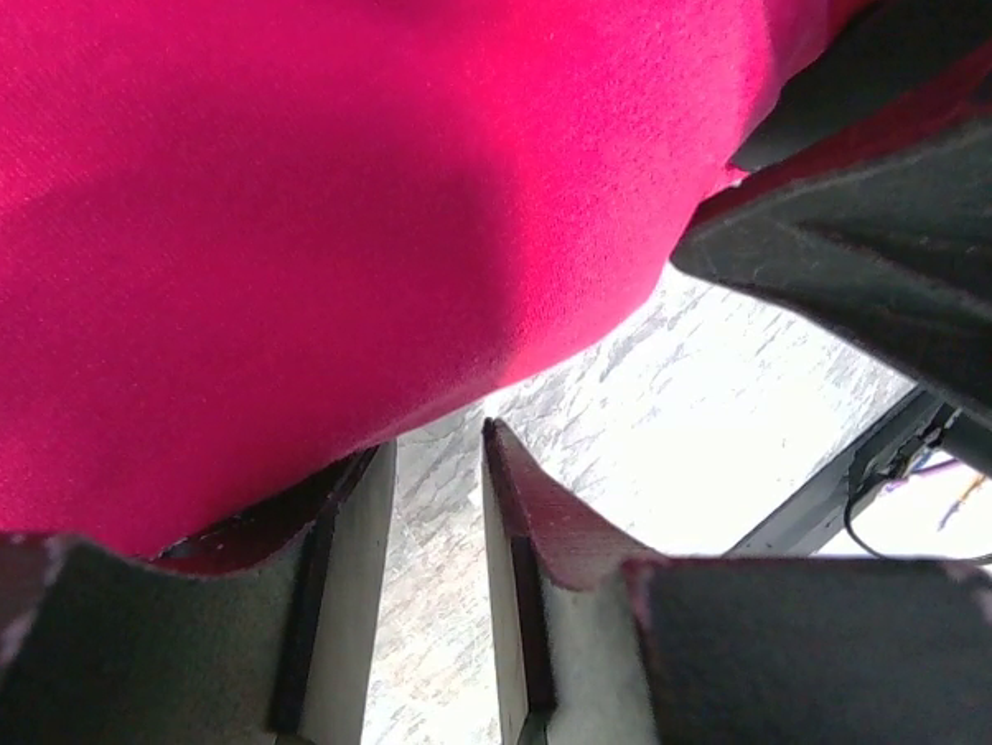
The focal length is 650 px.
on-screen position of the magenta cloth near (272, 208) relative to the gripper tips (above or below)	above
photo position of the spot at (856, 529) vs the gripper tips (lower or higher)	lower
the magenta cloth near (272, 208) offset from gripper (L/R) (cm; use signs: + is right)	-1.7
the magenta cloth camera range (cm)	7.9
